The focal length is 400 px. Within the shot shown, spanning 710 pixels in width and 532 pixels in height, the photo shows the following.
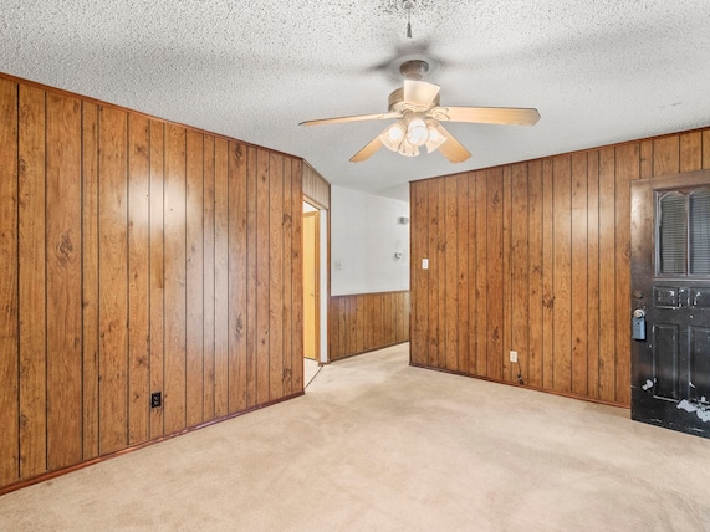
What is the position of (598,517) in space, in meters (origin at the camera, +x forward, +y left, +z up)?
(1.97, -1.22, -1.26)

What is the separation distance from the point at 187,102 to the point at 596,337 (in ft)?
12.8

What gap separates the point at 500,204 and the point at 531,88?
2002 millimetres

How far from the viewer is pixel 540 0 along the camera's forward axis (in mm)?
1619

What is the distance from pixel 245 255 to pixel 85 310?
1.25 meters

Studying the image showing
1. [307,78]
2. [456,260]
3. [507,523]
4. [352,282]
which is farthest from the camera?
[352,282]

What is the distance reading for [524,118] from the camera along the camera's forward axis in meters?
1.92

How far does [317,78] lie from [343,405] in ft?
8.79

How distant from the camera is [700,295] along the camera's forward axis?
292 centimetres

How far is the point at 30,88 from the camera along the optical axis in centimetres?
235

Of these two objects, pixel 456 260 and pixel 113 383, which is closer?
pixel 113 383

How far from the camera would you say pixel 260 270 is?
361 centimetres

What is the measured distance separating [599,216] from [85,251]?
13.6 feet

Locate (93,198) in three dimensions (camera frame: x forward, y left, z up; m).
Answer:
(2.61, 1.69, 0.44)

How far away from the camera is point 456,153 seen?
2505mm

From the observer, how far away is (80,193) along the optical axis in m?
2.55

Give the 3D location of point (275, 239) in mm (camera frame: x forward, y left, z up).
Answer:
(3729, 741, 250)

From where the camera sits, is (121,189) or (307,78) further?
(121,189)

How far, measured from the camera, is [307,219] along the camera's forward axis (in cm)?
543

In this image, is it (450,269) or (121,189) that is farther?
(450,269)

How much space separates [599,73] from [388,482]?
2629mm

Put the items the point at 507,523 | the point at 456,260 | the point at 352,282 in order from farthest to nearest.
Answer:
1. the point at 352,282
2. the point at 456,260
3. the point at 507,523

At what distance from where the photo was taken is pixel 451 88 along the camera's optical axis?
7.85ft
